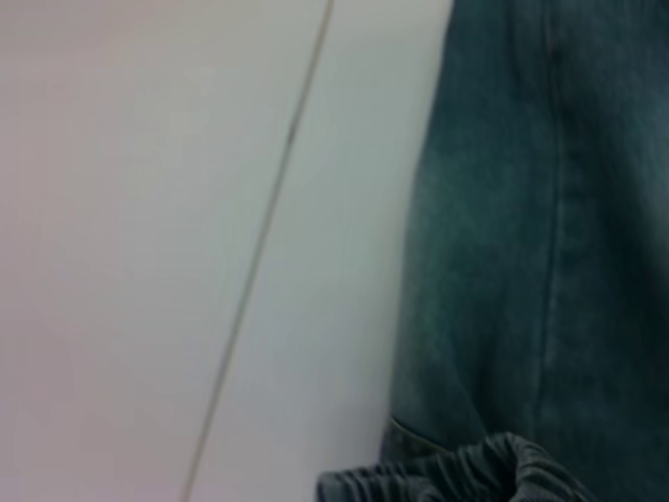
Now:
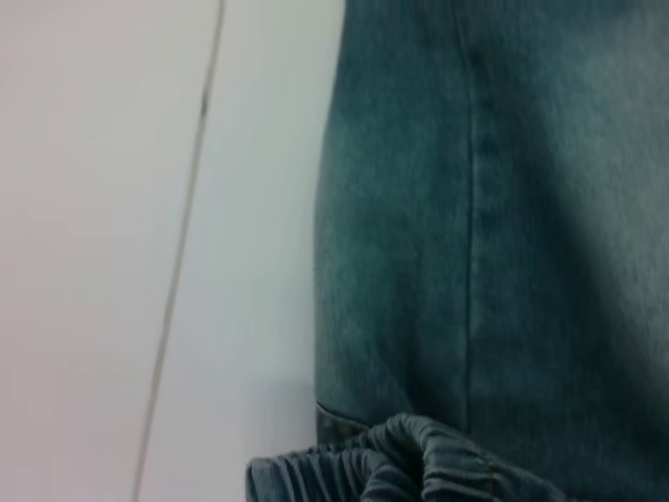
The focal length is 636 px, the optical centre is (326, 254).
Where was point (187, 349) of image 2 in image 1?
[252, 359]
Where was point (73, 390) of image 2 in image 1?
[134, 389]
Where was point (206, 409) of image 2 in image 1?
[267, 418]
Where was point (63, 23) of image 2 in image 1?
[151, 42]
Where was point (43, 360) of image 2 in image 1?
[105, 358]
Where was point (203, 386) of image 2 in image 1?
[265, 396]
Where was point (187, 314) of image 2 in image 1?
[254, 325]
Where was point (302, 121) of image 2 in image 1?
[383, 153]
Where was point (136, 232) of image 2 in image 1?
[209, 244]
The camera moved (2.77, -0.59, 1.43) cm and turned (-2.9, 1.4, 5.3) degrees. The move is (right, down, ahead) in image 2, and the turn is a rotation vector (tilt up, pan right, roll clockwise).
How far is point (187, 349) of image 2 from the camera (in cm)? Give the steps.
Match in image 1: (252, 359)
Lens distortion: small
With the camera's turn undone = (252, 359) rotated by (2.9, -1.4, -5.3) degrees = (245, 334)
Disparity in x = 245 - 187 = 58 px
Pixels from centre = 245 - 326 = -81 px
Depth = (focal length · move right - pixels from centre · move ahead) / disparity = (636 · 2.77 - (-81) · 1.43) / 58 = (1761.72 - (-115.83)) / 58 = 1877.55 / 58 = 32.4 cm
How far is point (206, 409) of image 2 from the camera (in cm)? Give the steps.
Match in image 1: (267, 418)
Lens distortion: small
With the camera's turn undone = (267, 418) rotated by (2.9, -1.4, -5.3) degrees = (266, 390)
Disparity in x = 266 - 206 = 60 px
Pixels from centre = 266 - 326 = -60 px
Depth = (focal length · move right - pixels from centre · move ahead) / disparity = (636 · 2.77 - (-60) · 1.43) / 60 = (1761.72 - (-85.8)) / 60 = 1847.52 / 60 = 30.8 cm
